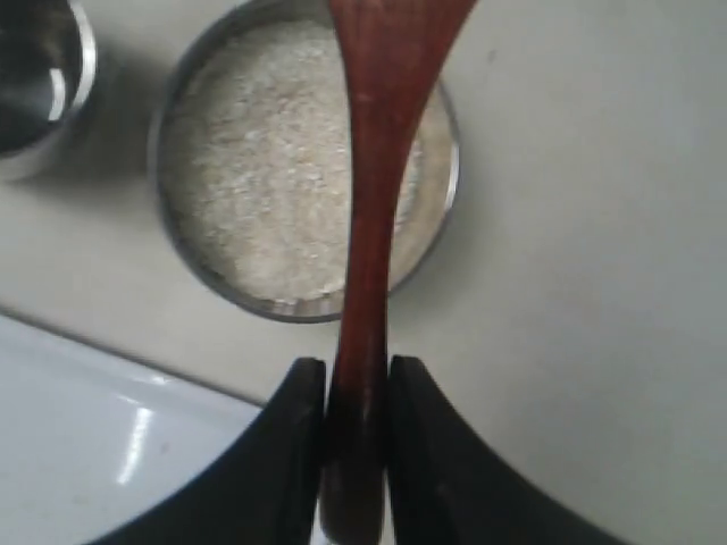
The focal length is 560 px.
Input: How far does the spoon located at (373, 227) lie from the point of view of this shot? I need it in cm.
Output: 9.5 centimeters
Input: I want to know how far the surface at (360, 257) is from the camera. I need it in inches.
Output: 3.8 inches
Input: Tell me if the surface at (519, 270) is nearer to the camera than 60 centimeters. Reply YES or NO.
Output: YES
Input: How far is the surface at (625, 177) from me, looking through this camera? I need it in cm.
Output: 40.1 centimeters
